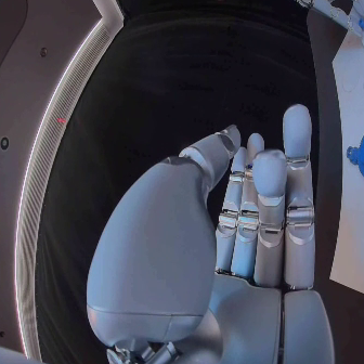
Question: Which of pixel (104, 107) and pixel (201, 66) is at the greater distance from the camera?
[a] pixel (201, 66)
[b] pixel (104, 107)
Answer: b

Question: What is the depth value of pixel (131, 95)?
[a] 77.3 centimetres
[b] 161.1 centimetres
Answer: a

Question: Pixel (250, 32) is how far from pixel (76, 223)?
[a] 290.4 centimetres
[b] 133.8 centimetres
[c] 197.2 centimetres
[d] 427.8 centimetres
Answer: b

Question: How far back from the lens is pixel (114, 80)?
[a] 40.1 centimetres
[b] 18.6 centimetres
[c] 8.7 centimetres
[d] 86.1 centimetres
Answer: d

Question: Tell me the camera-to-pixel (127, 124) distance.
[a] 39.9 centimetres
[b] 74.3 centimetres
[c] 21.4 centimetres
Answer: b

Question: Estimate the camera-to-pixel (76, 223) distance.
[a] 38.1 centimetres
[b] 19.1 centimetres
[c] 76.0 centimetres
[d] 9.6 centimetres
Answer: c

